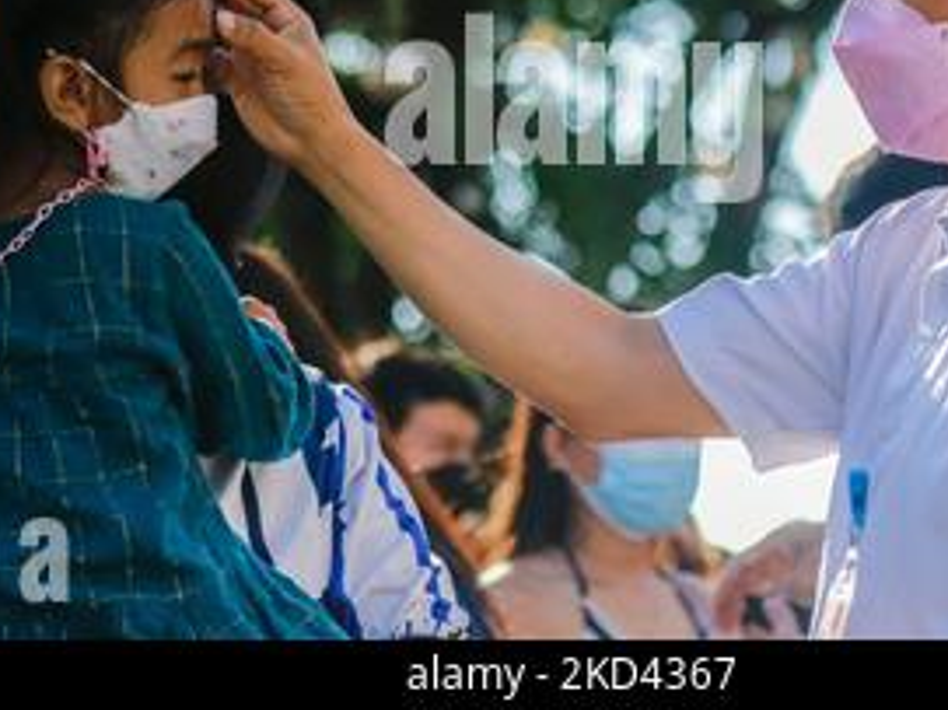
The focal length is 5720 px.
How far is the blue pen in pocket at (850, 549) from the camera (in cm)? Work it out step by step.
Edges: (863, 468), (828, 638)
Actual size: about 18.4 cm
Apparent size = sqrt((863 - 828)^2 + (638 - 468)^2) = 174 px
Distance = focal length * actual size / apparent size = 5720 * 18.4 / 174 = 604.9 cm
